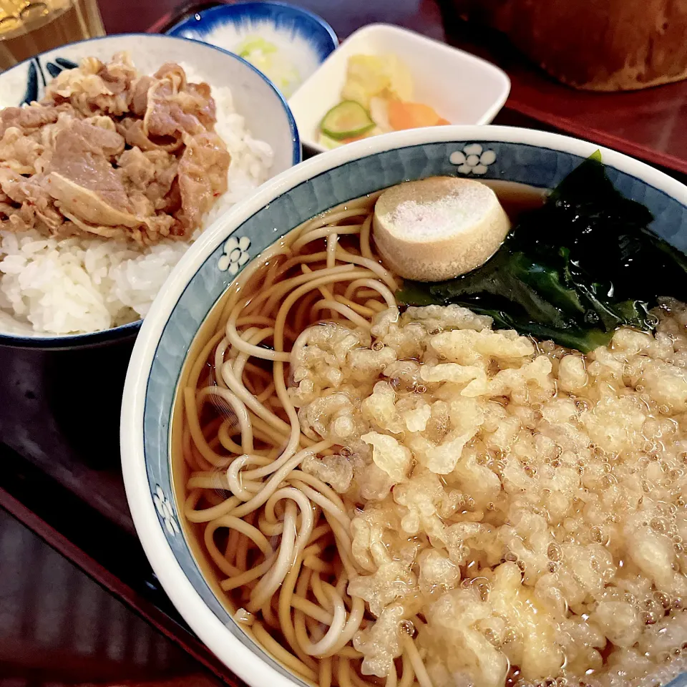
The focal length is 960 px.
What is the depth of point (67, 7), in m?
0.457
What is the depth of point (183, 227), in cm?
38.9
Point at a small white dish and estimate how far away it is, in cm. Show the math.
Pixel: (428, 71)
Opposite edges: (295, 92), (507, 77)
Size in the image = sqrt((507 - 295)^2 + (92 - 77)^2) = 213 px
True size: about 10.5 cm
Distance from the camera = focal length * true size / size in the image = 960 * 10.5 / 213 = 47.3 cm
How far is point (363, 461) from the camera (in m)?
0.317
